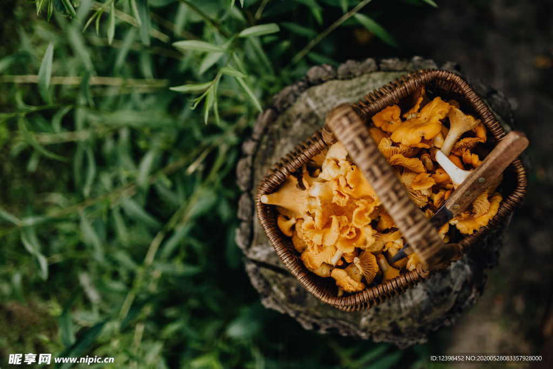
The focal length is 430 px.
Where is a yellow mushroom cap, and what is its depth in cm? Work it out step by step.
Location: (422, 124)
Edges: (400, 142), (447, 103)
Apparent size = √((447 - 400)² + (142 - 103)²) = 61 px
Actual size ≈ 6.5 cm
Distance = focal length · actual size / apparent size = 430 · 6.5 / 61 = 45.8 cm
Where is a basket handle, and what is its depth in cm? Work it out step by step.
Location: (386, 183)
Edges: (335, 107), (439, 263)
Apparent size = √((439 - 335)² + (263 - 107)²) = 187 px
Actual size ≈ 16.7 cm
Distance = focal length · actual size / apparent size = 430 · 16.7 / 187 = 38.4 cm
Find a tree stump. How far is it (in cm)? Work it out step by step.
Location: (262, 255)
Edges: (298, 83), (404, 346)
Apparent size = √((404 - 298)² + (346 - 83)²) = 284 px
Actual size ≈ 38.5 cm
Distance = focal length · actual size / apparent size = 430 · 38.5 / 284 = 58.3 cm
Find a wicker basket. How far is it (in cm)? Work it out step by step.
Location: (328, 138)
Edges: (286, 267), (485, 105)
Apparent size = √((485 - 286)² + (267 - 105)²) = 257 px
Actual size ≈ 27.9 cm
Distance = focal length · actual size / apparent size = 430 · 27.9 / 257 = 46.7 cm
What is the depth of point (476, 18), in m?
0.82
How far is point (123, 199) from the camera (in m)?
0.69
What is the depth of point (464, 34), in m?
0.82
